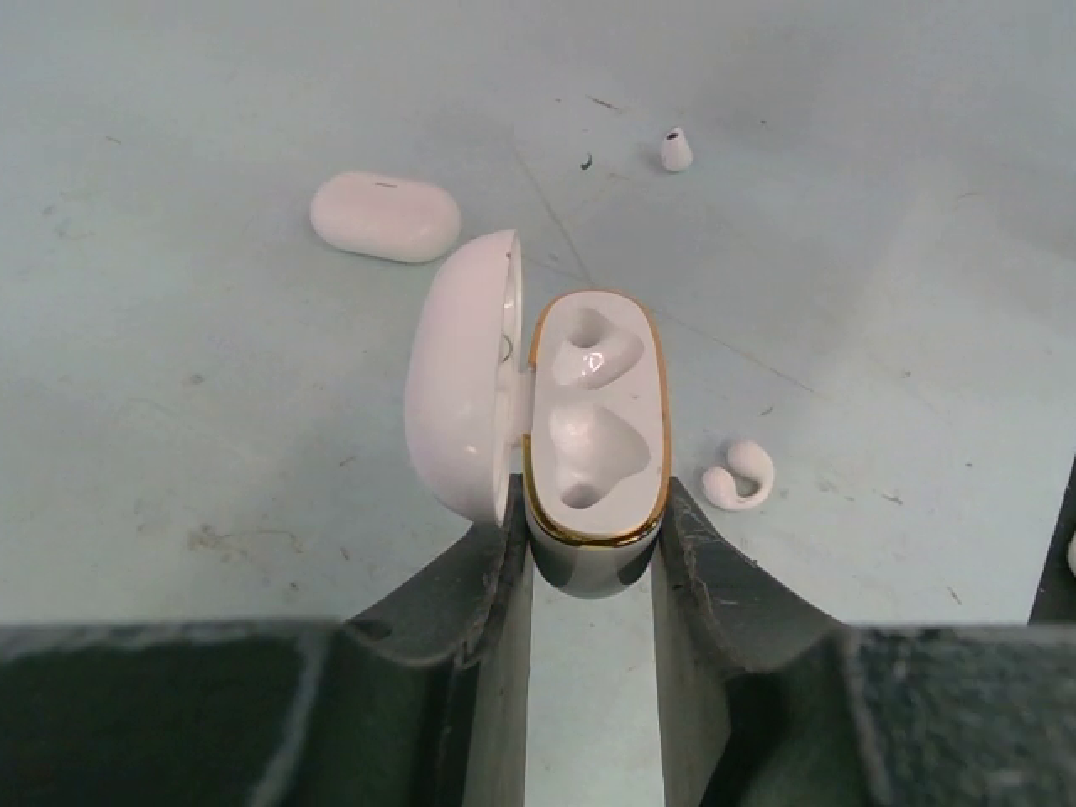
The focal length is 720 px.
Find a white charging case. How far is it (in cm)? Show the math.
Position in the image: (570, 402)
Endpoints: (416, 340), (667, 485)
Apparent size = √((667 − 416)² + (485 − 340)²) = 290 px
Actual size ≈ 4.3 cm
Depth = focal length × actual size ÷ apparent size = 720 × 4.3 ÷ 290 = 10.7 cm
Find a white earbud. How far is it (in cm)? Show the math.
Position in the image: (748, 461)
Endpoints: (717, 506), (765, 454)
Apparent size = √((765 − 717)² + (506 − 454)²) = 71 px
Actual size ≈ 2.6 cm
Depth = focal length × actual size ÷ apparent size = 720 × 2.6 ÷ 71 = 26.4 cm
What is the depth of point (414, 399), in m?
0.098
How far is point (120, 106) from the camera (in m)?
0.377
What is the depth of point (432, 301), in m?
0.107
